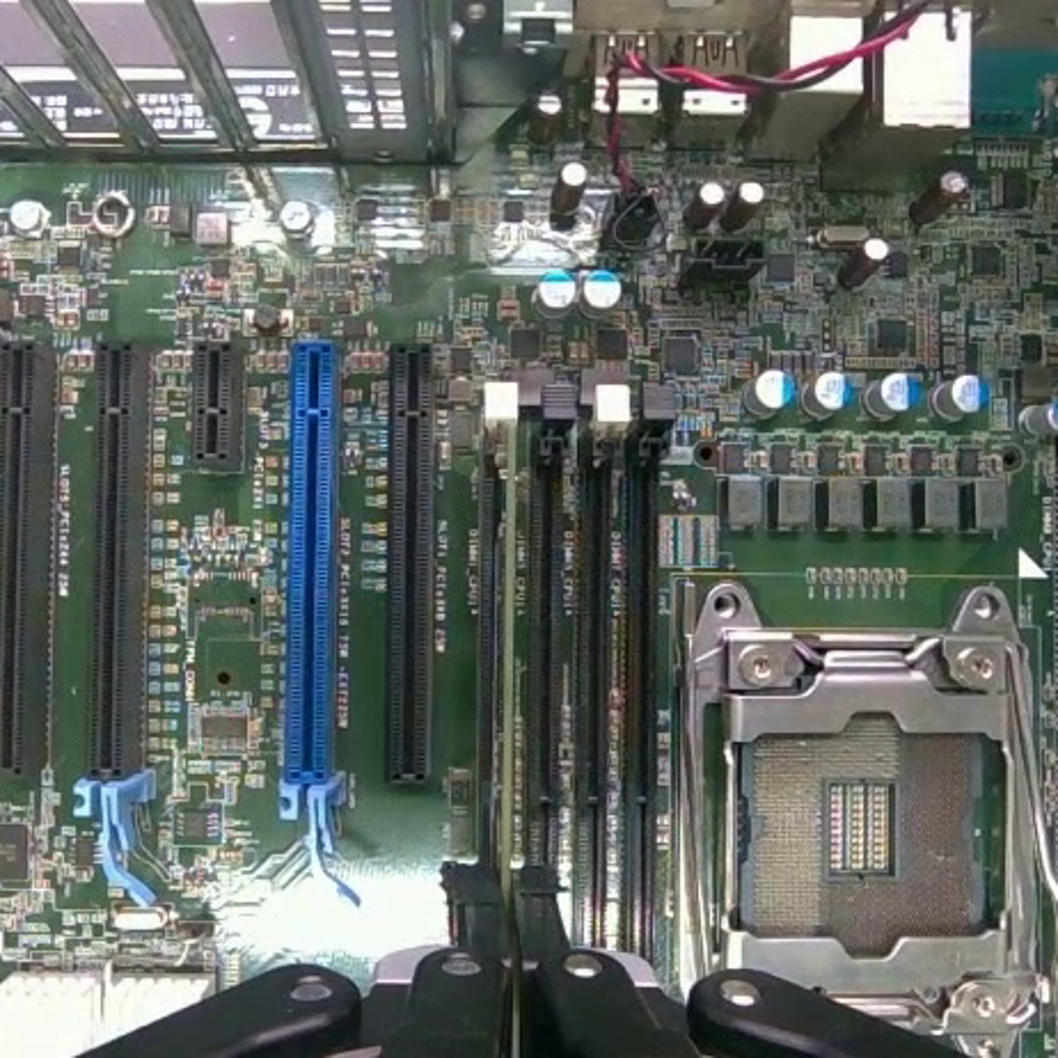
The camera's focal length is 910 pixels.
Across, is the empty CPU socket at pixel (862,827) bigger than 2.3cm?
Answer: yes
Depth to the empty CPU socket at pixel (862,827), please. In cm, please. Digits only.
Answer: 18.8
